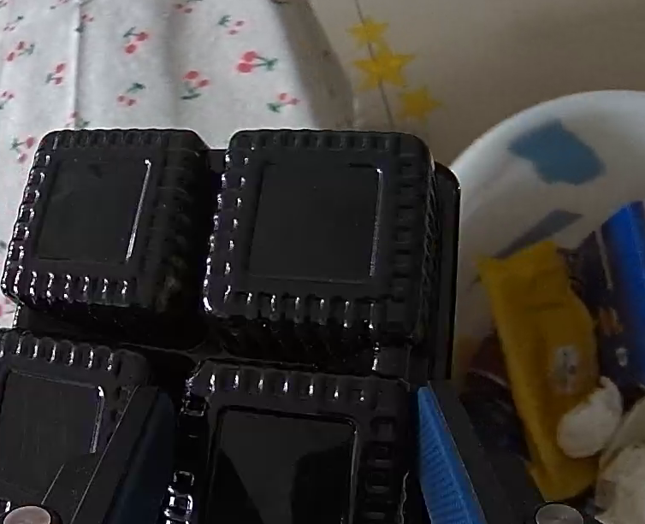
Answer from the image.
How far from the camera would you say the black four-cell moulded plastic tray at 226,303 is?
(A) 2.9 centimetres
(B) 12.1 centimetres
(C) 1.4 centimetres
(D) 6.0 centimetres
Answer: (B) 12.1 centimetres
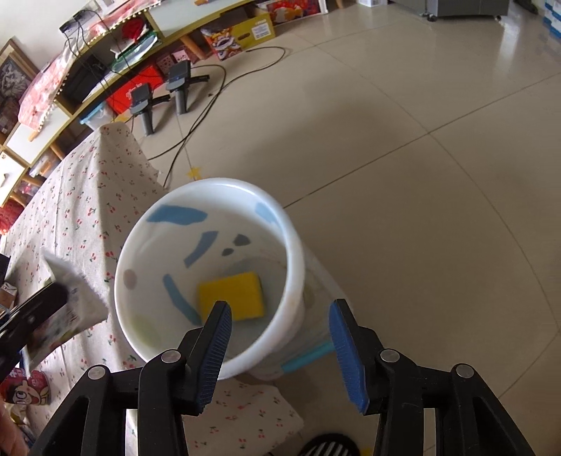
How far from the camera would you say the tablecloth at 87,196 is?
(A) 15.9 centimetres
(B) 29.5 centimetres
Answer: (B) 29.5 centimetres
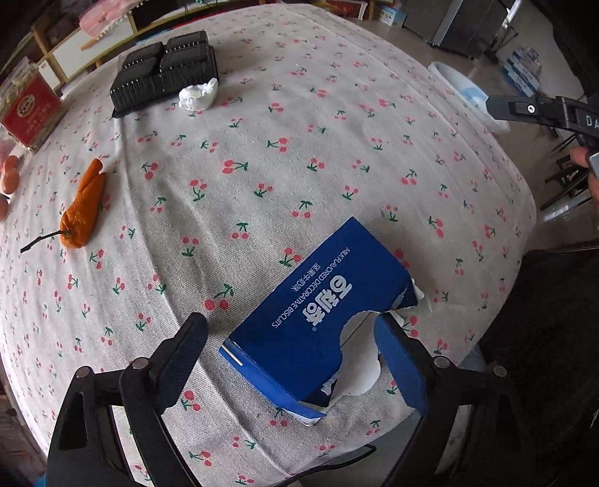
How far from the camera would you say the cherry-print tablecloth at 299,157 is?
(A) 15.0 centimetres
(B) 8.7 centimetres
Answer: (A) 15.0 centimetres
